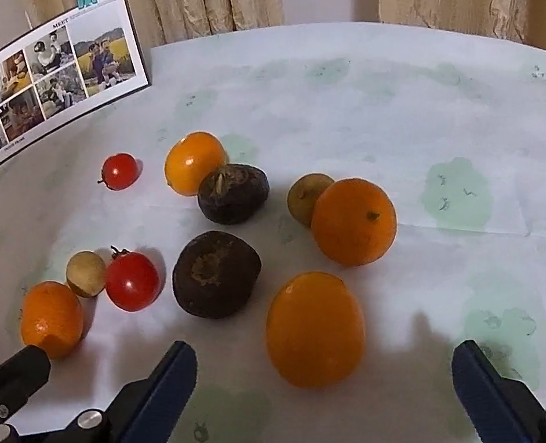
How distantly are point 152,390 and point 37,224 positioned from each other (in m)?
0.242

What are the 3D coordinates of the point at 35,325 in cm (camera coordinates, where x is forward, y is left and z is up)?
(14.1, 11.9, -4.7)

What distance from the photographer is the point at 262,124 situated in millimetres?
281

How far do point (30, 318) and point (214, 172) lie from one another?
0.130 metres

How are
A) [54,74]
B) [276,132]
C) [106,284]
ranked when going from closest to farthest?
1. [106,284]
2. [276,132]
3. [54,74]

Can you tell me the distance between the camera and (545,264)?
142 millimetres

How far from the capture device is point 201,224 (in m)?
0.209

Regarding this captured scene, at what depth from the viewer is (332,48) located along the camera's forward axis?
1.207 feet

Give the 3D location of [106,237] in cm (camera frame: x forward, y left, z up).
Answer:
(21.9, 11.2, -0.9)

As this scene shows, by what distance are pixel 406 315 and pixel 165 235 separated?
0.469 feet

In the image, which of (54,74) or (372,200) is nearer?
(372,200)

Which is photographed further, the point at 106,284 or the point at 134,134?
the point at 134,134

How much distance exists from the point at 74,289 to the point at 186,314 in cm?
7.3

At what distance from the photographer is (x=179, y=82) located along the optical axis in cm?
39.5

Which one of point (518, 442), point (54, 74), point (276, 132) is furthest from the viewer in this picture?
point (54, 74)

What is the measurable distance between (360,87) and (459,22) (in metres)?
0.369

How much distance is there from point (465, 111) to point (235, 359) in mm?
255

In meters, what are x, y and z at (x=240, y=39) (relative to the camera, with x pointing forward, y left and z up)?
(0.403, 0.046, 0.226)

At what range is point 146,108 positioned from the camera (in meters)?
0.362

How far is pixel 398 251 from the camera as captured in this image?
168 millimetres

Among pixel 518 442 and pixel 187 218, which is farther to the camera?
pixel 187 218

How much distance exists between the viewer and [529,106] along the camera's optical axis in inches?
9.92

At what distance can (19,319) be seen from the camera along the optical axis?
182 millimetres
